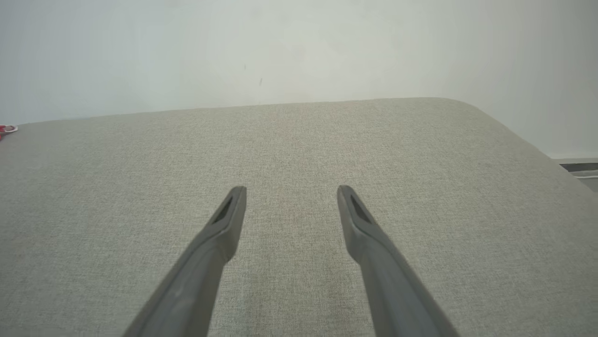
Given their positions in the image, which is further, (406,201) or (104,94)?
(104,94)

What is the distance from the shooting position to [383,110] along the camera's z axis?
0.378 meters

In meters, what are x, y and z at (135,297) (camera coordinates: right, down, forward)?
(-0.117, 0.094, 0.161)

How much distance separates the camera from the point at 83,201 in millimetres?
226

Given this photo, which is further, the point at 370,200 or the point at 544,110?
the point at 544,110

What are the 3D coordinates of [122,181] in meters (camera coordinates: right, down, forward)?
(-0.191, 0.016, 0.246)

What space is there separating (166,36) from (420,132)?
1.756ft

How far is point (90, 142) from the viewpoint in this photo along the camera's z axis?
316mm

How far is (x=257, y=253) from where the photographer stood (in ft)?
0.591

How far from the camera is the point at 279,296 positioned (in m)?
0.159

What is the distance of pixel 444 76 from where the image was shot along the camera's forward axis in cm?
54.6

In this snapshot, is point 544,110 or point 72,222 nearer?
point 72,222

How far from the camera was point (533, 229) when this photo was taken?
0.637 ft

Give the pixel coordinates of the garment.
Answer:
(5, 128)

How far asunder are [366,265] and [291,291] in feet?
0.354

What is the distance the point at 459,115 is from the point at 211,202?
0.393m

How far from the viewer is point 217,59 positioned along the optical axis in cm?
51.5

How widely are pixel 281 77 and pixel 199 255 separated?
53.0 centimetres
